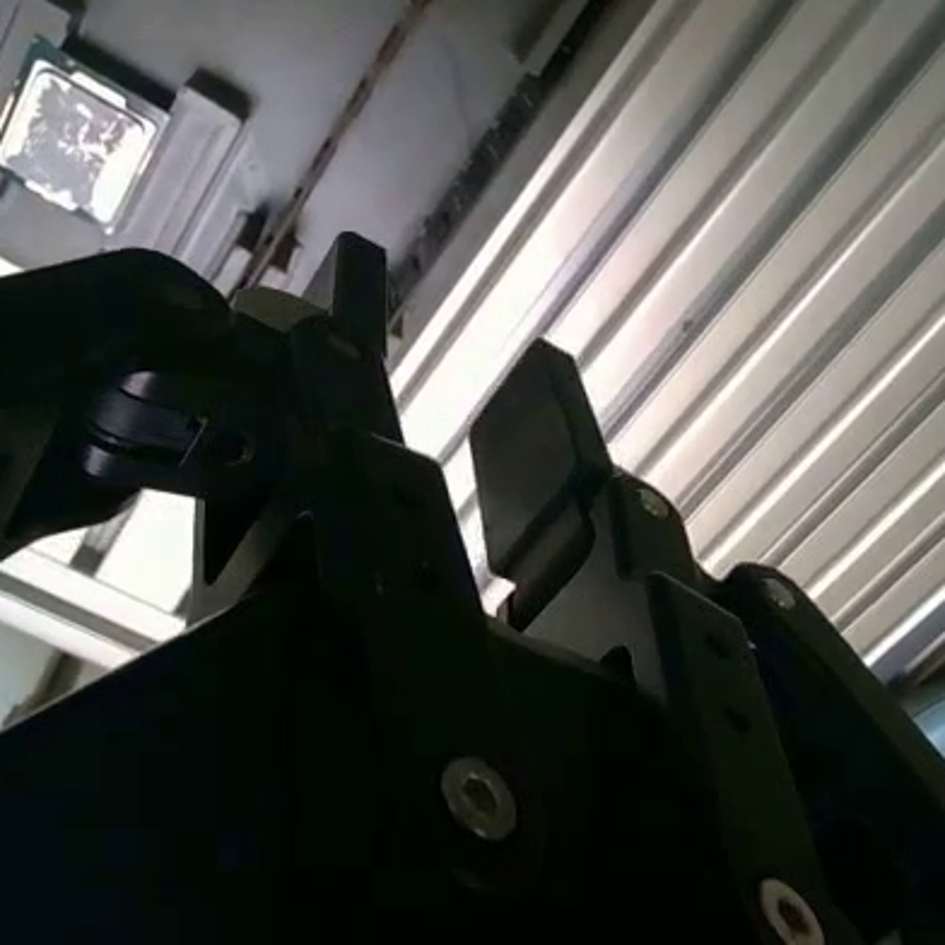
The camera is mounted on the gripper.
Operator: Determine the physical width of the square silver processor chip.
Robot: Around 3.6 cm, I'd say.
